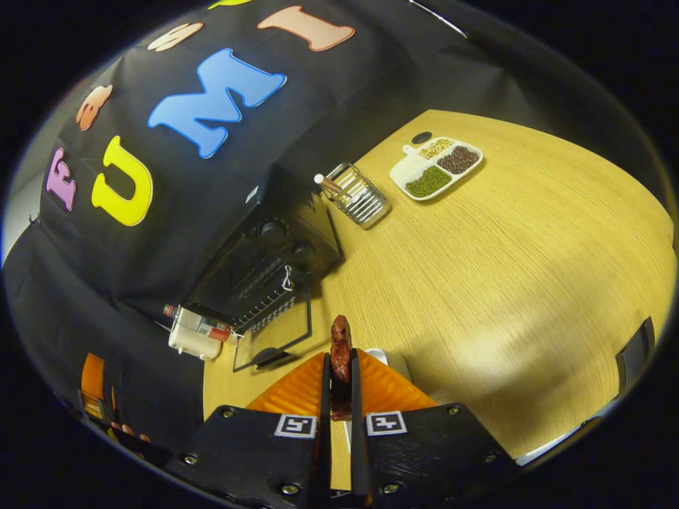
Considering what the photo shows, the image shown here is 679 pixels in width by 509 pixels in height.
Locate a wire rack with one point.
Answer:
[357,198]

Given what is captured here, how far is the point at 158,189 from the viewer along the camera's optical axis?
0.530 m

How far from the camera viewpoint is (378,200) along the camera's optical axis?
367 mm

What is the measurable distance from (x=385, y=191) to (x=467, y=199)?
18.4 centimetres

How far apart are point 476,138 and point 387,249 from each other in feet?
0.984

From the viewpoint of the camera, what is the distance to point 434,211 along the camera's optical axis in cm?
31.0

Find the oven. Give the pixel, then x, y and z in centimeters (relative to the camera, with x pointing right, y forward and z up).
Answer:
(267,265), at (-17.0, 51.9, -2.9)

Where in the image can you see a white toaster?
(193, 341)

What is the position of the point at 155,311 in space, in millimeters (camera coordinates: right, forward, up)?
(-818, 737, -282)

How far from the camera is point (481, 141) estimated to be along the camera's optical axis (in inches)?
11.89

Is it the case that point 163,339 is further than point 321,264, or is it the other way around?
point 163,339

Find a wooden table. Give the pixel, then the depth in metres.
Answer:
[518, 283], 0.172 metres

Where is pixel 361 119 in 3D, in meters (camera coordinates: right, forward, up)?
(0.062, 0.515, 0.415)

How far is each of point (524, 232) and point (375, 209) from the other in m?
0.241

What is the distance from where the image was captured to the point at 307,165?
589mm

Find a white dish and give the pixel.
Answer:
(392, 362)

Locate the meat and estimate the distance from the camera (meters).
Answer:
(341, 348), 0.123 meters

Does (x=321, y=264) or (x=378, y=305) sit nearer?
(x=378, y=305)

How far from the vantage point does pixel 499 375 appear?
13.5 cm

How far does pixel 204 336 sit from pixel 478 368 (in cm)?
73.2

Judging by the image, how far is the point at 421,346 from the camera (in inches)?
8.45

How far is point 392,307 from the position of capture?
0.274 metres

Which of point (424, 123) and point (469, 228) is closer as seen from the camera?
point (469, 228)
